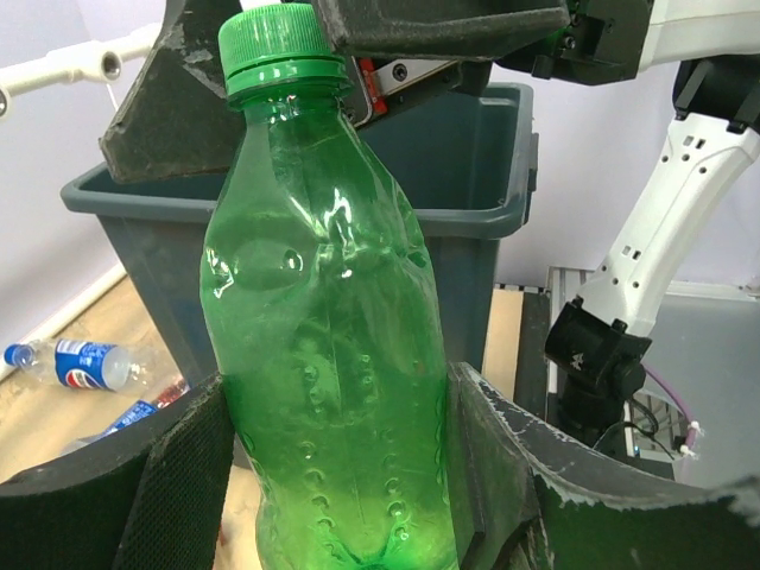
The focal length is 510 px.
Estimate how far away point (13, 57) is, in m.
0.703
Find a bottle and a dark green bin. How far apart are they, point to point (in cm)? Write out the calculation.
Bottle: at (317, 276), depth ≈ 11.4 cm
Dark green bin: at (454, 147), depth ≈ 51.6 cm
Difference across the image ≈ 16.6 cm
Depth difference = 51.6 - 11.4 = 40.2 cm
Straight-line distance = √(difference across the image² + depth difference²) = √(16.6² + 40.2²) = 43.5 cm
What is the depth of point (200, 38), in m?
0.176
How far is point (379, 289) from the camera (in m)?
0.118
